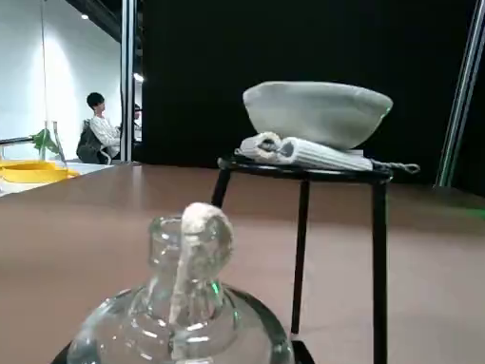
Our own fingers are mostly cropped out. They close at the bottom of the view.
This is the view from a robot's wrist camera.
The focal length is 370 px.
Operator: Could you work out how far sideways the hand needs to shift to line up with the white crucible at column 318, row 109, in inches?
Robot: Close to 2.0 inches right.
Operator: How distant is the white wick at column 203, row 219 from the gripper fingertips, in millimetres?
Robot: The gap is 69 millimetres.
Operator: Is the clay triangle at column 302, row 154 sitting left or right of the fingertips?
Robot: From what I can see, right.
